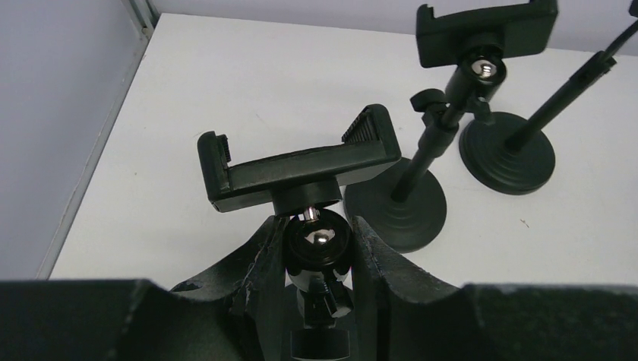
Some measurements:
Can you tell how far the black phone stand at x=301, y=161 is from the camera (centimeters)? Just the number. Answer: 13.1
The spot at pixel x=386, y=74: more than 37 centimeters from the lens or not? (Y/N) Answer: Y.
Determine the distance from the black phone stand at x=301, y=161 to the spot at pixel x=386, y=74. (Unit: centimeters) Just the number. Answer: 38.5
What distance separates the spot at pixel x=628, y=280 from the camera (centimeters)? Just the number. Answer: 33.8
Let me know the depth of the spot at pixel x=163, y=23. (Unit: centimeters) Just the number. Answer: 51.4
